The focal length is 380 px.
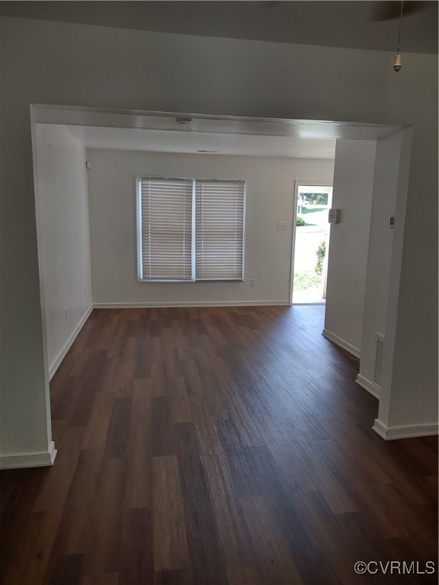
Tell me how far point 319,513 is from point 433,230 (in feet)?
5.95

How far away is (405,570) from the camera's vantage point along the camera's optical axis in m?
1.62

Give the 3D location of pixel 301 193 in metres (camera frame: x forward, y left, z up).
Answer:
(7.46, -1.62, 1.95)

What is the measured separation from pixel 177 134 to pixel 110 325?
2648mm

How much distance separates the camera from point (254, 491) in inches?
81.7

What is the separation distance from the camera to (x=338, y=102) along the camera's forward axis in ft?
7.27

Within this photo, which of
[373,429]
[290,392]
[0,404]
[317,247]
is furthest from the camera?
[317,247]

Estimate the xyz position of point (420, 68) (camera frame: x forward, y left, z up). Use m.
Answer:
(2.27, -1.21, 1.35)

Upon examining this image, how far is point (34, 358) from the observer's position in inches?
85.4

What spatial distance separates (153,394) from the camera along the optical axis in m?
3.20

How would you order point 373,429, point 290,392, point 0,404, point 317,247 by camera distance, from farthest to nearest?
point 317,247
point 290,392
point 373,429
point 0,404

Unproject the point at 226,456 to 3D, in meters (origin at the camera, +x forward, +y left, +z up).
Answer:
(2.38, -0.05, -1.03)

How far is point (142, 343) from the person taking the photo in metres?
4.53

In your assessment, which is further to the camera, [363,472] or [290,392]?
[290,392]

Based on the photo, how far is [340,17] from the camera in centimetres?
184

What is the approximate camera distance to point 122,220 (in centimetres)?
602

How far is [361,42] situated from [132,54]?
4.11ft

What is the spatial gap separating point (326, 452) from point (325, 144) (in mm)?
4050

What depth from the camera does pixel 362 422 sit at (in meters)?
2.82

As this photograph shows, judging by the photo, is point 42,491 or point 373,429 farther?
point 373,429

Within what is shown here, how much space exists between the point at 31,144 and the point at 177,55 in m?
0.92

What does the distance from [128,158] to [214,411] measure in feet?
14.6

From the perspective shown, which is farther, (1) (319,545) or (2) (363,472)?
(2) (363,472)
